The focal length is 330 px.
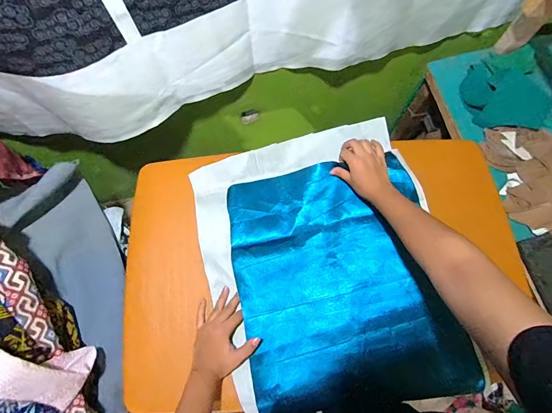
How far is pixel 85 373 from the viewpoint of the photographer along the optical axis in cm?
55.6

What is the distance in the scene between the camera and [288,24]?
0.727 meters

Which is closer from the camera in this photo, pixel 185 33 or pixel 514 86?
pixel 185 33

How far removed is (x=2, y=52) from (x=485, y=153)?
101.9cm

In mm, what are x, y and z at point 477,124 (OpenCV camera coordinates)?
(514, -209, 830)

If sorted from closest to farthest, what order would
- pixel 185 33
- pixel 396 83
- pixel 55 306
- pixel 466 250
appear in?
pixel 466 250, pixel 55 306, pixel 185 33, pixel 396 83

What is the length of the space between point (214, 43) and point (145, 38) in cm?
15.2

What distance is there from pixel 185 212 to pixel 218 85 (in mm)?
342

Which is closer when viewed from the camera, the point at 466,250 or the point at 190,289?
the point at 466,250

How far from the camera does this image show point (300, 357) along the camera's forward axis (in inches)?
22.35

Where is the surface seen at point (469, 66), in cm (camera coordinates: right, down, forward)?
(50.9, -37.0, 85.7)

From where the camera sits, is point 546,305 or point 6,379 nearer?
point 6,379

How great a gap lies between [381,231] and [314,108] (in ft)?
1.979

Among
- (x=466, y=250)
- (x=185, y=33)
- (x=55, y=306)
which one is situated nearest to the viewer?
(x=466, y=250)

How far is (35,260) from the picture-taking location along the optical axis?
638mm

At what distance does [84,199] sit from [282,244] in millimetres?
497

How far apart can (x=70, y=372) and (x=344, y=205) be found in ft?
1.815

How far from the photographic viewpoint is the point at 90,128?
765mm

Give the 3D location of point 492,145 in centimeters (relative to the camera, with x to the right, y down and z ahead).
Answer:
(53.5, -15.2, 80.4)

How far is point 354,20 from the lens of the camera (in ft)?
2.380

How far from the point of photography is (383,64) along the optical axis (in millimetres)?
1004

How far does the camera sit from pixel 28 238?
64.5cm

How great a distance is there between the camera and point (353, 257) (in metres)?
0.612
